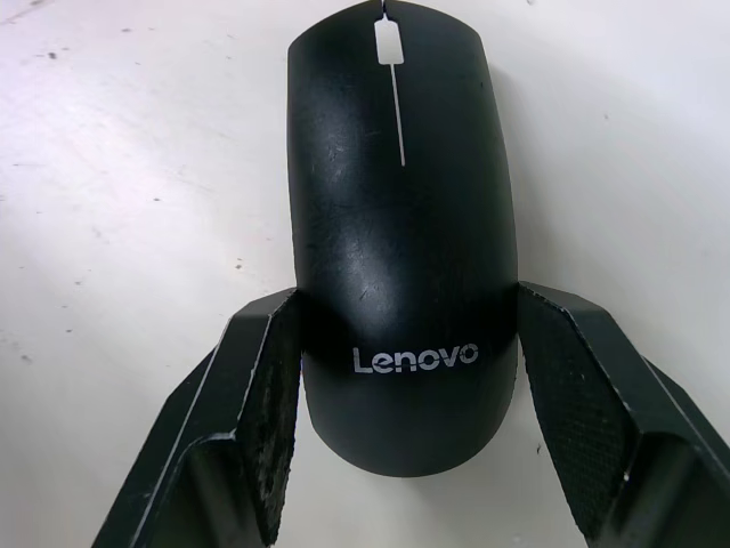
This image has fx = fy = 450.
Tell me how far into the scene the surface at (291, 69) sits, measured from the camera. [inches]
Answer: Estimated at 4.8in.
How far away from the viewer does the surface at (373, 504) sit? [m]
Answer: It's roughly 0.098m from the lens.
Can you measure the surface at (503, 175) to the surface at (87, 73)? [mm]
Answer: roughly 145mm
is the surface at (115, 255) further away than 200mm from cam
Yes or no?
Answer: No.
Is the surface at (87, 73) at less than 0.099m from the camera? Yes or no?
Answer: No.
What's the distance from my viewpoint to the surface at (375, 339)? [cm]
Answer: The camera is 9.1cm from the surface at (375, 339).
